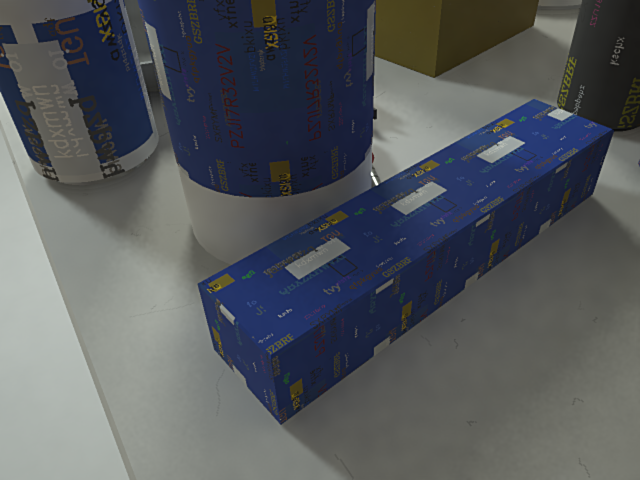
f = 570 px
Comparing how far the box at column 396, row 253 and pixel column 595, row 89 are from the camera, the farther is pixel column 595, row 89.
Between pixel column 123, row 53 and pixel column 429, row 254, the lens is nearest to pixel column 429, row 254.
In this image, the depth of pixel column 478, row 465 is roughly 18 cm.
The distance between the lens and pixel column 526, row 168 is 24 cm.
